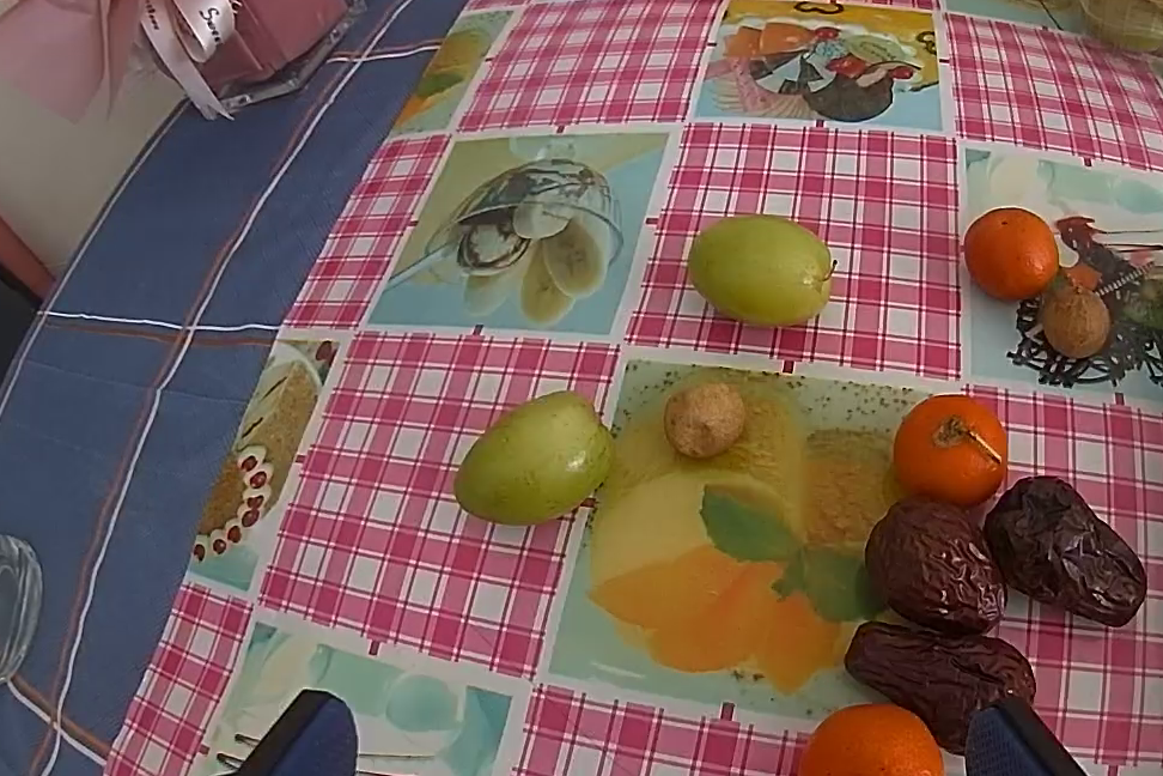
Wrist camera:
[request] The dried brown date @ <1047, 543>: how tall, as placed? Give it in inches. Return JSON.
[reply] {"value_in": 1.2}
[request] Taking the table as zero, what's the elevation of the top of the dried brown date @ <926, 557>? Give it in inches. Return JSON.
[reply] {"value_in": 1.0}
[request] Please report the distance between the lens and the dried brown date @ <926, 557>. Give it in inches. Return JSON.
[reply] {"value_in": 7.6}
